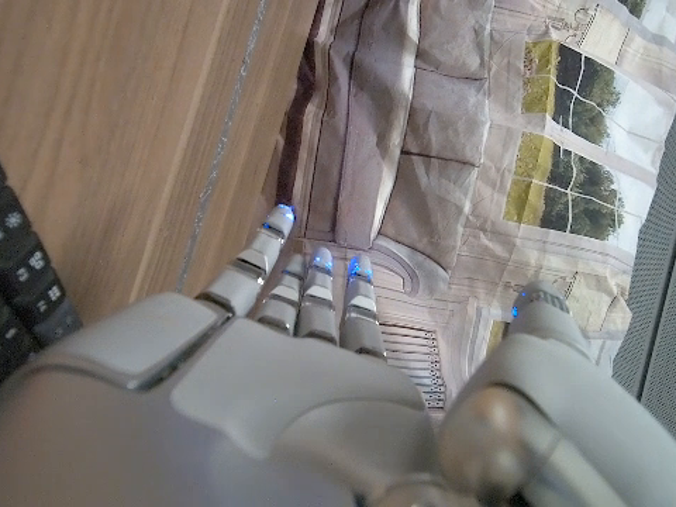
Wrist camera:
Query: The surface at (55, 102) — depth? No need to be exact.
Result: approx. 14 centimetres
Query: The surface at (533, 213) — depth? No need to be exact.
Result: approx. 57 centimetres
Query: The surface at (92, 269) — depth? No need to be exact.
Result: approx. 19 centimetres
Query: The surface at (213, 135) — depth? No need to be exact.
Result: approx. 30 centimetres
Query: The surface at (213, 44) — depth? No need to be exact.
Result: approx. 25 centimetres
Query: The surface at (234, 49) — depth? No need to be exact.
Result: approx. 30 centimetres
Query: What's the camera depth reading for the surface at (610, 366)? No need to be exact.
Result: approx. 64 centimetres
